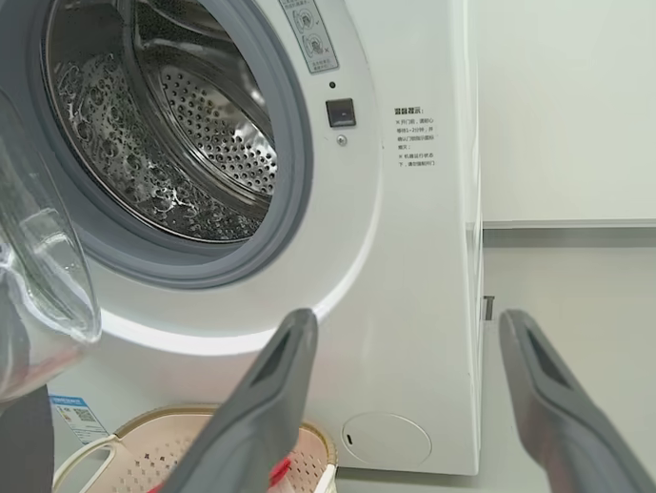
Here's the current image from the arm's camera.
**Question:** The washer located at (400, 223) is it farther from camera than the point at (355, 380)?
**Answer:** Nope.

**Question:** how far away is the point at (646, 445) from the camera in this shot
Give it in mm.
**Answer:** 532 mm.

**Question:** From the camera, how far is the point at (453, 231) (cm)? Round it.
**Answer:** 37 cm.

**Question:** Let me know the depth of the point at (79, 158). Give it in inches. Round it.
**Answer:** 21 in.

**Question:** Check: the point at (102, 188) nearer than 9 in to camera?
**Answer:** Nope.

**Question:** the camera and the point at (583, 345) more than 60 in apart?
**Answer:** Nope.

